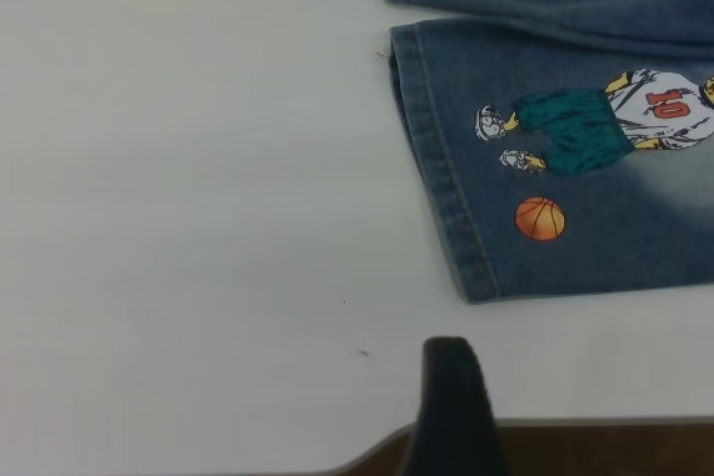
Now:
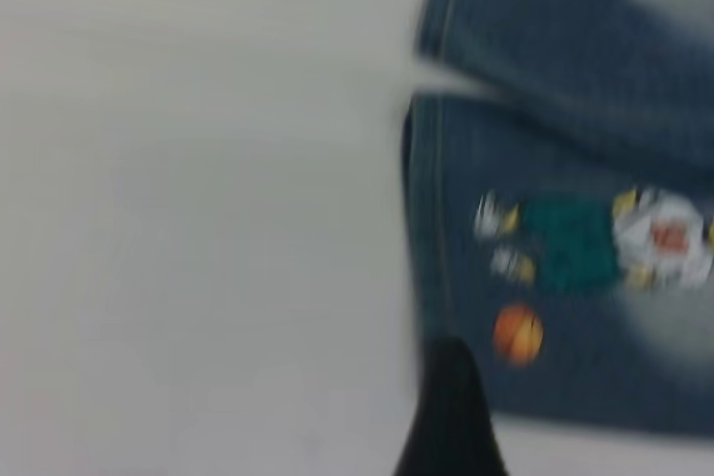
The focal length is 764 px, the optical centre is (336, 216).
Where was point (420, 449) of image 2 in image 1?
on the gripper
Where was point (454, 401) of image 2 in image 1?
on the gripper
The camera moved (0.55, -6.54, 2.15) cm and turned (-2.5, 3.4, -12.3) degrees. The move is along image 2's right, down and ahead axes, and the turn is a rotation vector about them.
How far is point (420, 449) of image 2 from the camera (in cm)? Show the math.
Same point in image 1: it moves with the camera, so can't triangulate
Estimated depth ≈ 9.5 cm
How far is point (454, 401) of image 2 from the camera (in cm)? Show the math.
Same point in image 1: it moves with the camera, so can't triangulate
Estimated depth ≈ 10.5 cm
